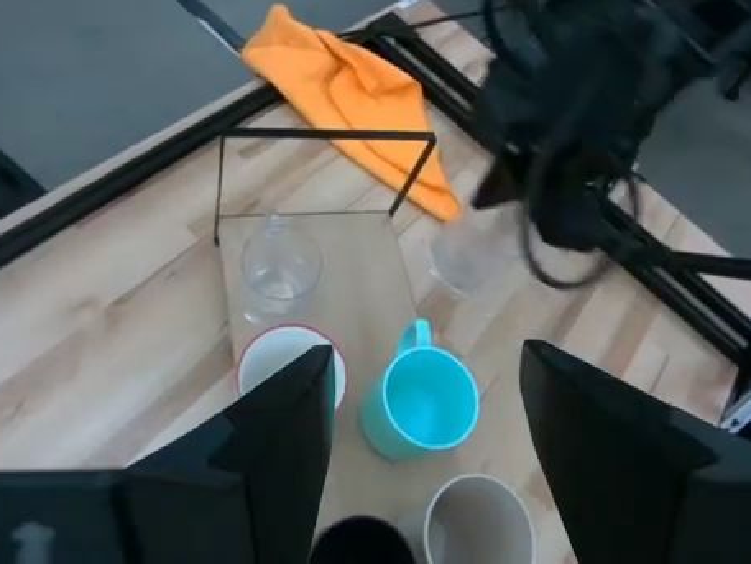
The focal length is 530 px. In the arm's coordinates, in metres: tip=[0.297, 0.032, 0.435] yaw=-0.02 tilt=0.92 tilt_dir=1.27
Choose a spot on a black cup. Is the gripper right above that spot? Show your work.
Black cup: pixel (362, 540)
Going straight down, the gripper lands at: (218, 530)
Error right in the picture ≈ 0.080 m
Error up in the picture ≈ -0.015 m
Picture right, in the arm's axes = (cos(yaw), sin(yaw)) = (cos(-0.02), sin(-0.02)) = (1.000, -0.020)
Picture up, in the arm's axes = (-sin(yaw), cos(yaw)) = (0.020, 1.000)
Move = error right · picture right + error up · picture up = 0.080 · (1.000, -0.020) + (-0.015) · (0.020, 1.000) = (0.080, -0.017) m
New position = tip + move = (0.297, 0.032) + (0.080, -0.017) = (0.377, 0.015) m
Length of the move = √(0.080² + (-0.017)²) = 0.082 m
Lined up (within 0.02 m)? 0.082 ≥ 0.02, so no
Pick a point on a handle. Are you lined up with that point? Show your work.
Handle: pixel (416, 336)
Going straight down, the gripper lands at: (218, 530)
Error right in the picture ≈ 0.141 m
Error up in the picture ≈ 0.154 m
Picture right, in the arm's axes = (cos(yaw), sin(yaw)) = (cos(-0.02), sin(-0.02)) = (1.000, -0.020)
Picture up, in the arm's axes = (-sin(yaw), cos(yaw)) = (0.020, 1.000)
Move = error right · picture right + error up · picture up = 0.141 · (1.000, -0.020) + 0.154 · (0.020, 1.000) = (0.144, 0.151) m
New position = tip + move = (0.297, 0.032) + (0.144, 0.151) = (0.441, 0.183) m
Length of the move = √(0.144² + 0.151²) = 0.209 m
Lined up (within 0.02 m)? 0.209 ≥ 0.02, so no
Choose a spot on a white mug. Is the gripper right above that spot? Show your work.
White mug: pixel (472, 528)
Going straight down, the gripper lands at: (218, 530)
Error right in the picture ≈ 0.191 m
Error up in the picture ≈ -0.002 m
Picture right, in the arm's axes = (cos(yaw), sin(yaw)) = (cos(-0.02), sin(-0.02)) = (1.000, -0.020)
Picture up, in the arm's axes = (-sin(yaw), cos(yaw)) = (0.020, 1.000)
Move = error right · picture right + error up · picture up = 0.191 · (1.000, -0.020) + (-0.002) · (0.020, 1.000) = (0.191, -0.006) m
New position = tip + move = (0.297, 0.032) + (0.191, -0.006) = (0.488, 0.026) m
Length of the move = √(0.191² + (-0.006)²) = 0.191 m
Lined up (within 0.02 m)? 0.191 ≥ 0.02, so no
